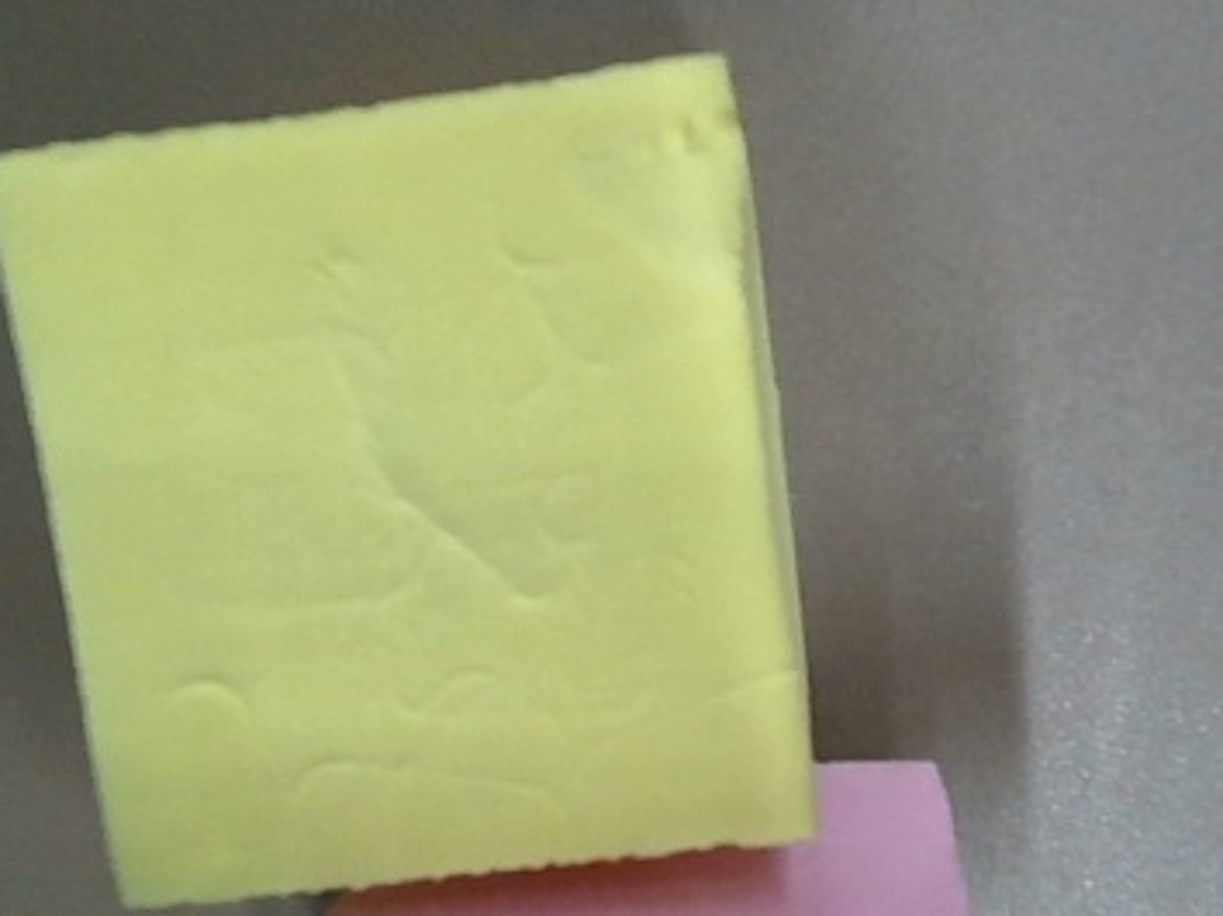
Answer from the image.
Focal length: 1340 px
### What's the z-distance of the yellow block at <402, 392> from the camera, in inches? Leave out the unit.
4.3

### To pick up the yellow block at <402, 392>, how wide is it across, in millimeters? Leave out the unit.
61

